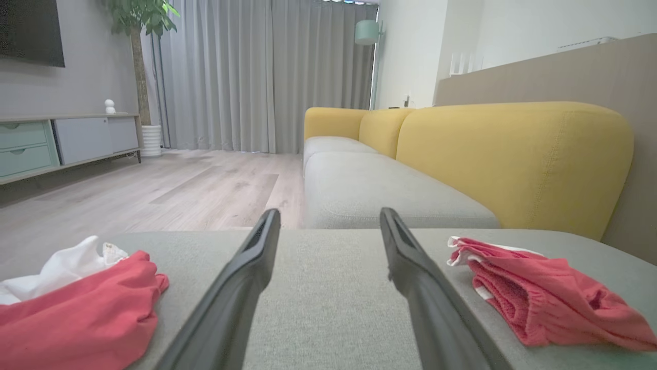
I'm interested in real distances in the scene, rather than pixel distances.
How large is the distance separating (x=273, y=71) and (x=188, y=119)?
1367mm

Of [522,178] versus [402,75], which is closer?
[522,178]

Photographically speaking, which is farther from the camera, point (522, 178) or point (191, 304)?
point (522, 178)

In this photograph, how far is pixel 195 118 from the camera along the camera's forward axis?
3.457 metres

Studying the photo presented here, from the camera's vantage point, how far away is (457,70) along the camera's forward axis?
1787 millimetres

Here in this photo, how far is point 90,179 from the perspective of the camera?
6.415ft

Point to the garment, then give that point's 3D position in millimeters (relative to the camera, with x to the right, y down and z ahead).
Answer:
[544,303], at (206, 102, 230)

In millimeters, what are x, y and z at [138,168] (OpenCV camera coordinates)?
(-1831, -269, 2367)

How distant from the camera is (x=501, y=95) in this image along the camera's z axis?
1.232 m

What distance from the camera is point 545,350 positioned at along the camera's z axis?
0.241 meters

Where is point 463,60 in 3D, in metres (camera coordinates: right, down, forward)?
(0.969, -0.975, 1.771)

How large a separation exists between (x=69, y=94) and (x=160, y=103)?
4.545ft

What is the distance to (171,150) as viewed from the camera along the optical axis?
3.401m

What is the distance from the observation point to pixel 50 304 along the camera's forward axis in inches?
6.83

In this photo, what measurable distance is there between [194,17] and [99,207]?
114.49 inches

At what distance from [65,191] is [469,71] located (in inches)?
117.45

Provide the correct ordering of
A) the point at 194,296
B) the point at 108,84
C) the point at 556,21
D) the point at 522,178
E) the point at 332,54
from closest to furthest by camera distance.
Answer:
the point at 194,296
the point at 522,178
the point at 556,21
the point at 108,84
the point at 332,54

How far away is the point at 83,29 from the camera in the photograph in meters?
2.122
